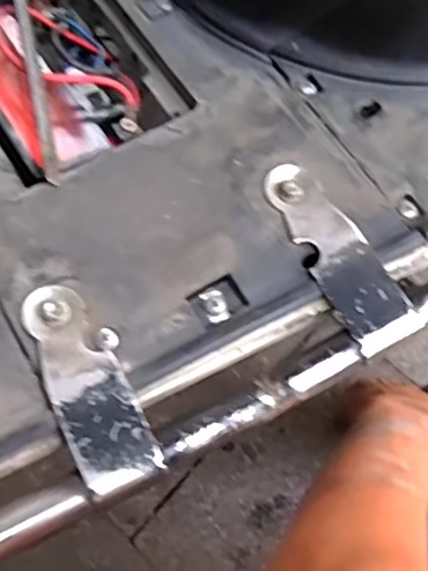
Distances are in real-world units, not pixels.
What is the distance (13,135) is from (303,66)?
0.182 m

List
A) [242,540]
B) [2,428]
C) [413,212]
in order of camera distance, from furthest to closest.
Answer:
[242,540] → [413,212] → [2,428]

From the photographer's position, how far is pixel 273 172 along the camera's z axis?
380 millimetres

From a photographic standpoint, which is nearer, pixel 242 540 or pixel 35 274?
pixel 35 274

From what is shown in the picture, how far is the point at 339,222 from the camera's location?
37.1 cm

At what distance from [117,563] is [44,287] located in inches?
14.83

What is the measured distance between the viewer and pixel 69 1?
465 mm

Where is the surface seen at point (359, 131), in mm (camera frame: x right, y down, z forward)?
(85, -91, 397)

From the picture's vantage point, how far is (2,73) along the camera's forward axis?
1.365ft

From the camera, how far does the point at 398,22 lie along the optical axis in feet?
1.288

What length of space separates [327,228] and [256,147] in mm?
64

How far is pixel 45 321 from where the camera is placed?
1.104 ft

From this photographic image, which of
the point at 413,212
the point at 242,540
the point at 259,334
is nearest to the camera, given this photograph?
the point at 259,334

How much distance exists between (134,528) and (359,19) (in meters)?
0.478

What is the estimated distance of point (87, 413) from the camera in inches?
12.63

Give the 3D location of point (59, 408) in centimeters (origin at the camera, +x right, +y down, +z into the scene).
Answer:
(-7.2, 5.7, 31.9)

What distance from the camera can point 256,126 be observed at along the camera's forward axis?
0.395m

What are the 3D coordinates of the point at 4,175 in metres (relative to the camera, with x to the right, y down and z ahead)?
(-0.121, -0.064, 0.383)

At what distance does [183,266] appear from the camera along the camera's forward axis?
35.9 centimetres

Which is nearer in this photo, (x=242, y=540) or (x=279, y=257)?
(x=279, y=257)

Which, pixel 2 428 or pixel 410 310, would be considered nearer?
pixel 2 428

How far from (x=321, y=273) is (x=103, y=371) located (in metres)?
0.124

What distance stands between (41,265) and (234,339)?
106mm
